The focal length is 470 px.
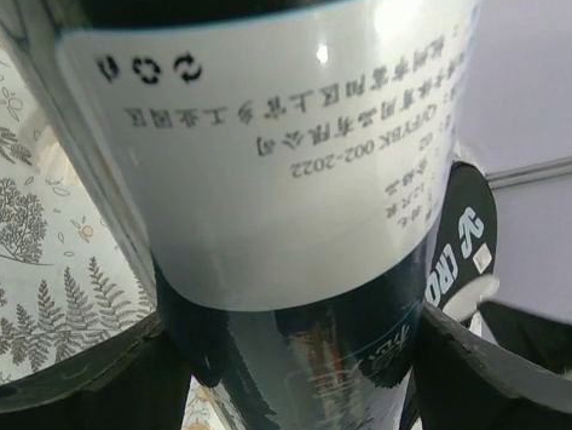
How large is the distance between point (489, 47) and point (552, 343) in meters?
0.49

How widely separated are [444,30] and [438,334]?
0.07m

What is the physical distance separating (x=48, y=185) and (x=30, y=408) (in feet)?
0.98

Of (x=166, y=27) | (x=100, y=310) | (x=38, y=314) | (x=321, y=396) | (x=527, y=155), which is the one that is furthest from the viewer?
(x=527, y=155)

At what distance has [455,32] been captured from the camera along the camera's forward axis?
0.222 ft

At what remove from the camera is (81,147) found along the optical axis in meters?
0.08

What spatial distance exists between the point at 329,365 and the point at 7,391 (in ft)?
0.20

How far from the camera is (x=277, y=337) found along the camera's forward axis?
92 millimetres

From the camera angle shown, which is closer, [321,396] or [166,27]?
[166,27]

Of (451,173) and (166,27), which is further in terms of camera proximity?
(451,173)

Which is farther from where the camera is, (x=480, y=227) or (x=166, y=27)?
(x=480, y=227)

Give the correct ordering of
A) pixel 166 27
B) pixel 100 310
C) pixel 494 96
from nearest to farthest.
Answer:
pixel 166 27 < pixel 100 310 < pixel 494 96

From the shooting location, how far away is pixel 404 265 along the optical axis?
9.2cm

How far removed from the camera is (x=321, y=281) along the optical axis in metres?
0.08

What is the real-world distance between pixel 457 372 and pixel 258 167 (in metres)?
0.06

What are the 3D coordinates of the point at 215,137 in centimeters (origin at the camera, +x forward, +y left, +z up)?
(6.4, 0.9, 1.0)

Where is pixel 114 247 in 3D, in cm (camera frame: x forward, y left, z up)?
(35.5, 12.7, -2.5)

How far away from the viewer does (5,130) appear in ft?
1.04

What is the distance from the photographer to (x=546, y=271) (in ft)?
2.86

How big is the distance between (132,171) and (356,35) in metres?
0.04

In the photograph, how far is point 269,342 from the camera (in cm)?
9.4

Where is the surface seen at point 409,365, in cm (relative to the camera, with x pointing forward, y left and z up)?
(12.5, -3.4, -4.1)

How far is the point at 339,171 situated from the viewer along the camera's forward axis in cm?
7.1
